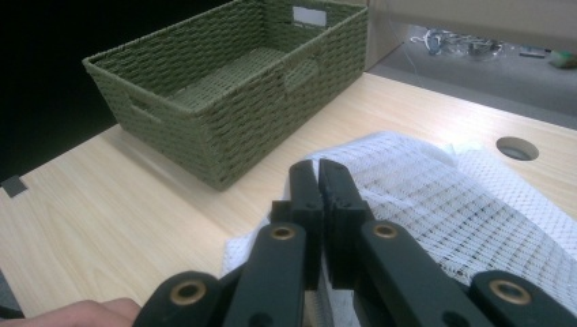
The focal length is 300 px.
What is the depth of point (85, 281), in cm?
30.8
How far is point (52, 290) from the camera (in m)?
0.302
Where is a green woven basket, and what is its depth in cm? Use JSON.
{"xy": [215, 85], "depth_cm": 56.8}
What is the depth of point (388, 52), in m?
1.900
